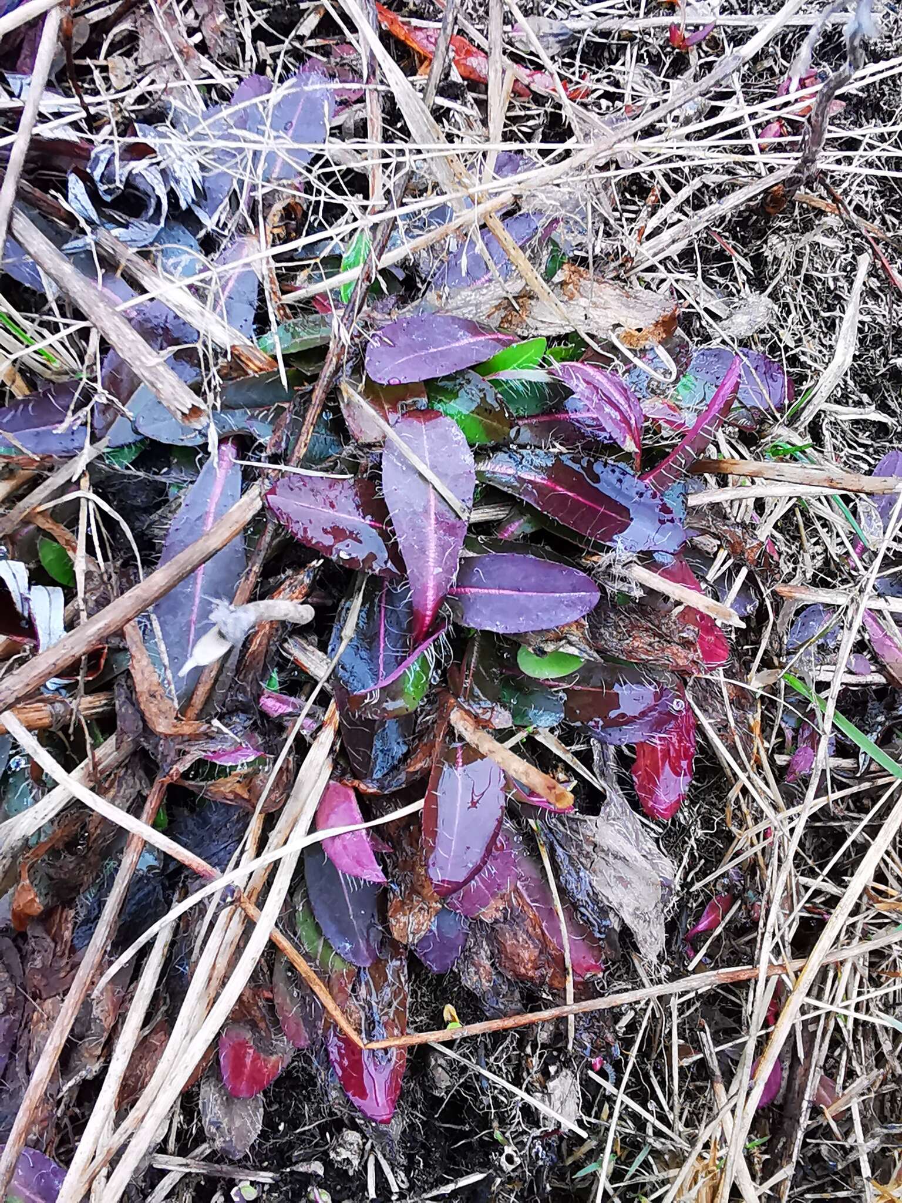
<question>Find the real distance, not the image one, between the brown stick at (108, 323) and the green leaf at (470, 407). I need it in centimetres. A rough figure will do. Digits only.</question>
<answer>8</answer>
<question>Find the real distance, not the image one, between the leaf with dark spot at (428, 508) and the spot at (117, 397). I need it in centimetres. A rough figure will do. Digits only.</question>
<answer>8</answer>
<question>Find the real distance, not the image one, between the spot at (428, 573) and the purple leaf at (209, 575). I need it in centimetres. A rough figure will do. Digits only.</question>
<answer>5</answer>
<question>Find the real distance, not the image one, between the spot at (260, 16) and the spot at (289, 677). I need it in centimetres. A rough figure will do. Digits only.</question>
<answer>17</answer>
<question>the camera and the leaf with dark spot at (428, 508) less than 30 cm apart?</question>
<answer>yes</answer>
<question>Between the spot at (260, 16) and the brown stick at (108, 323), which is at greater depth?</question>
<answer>spot at (260, 16)</answer>
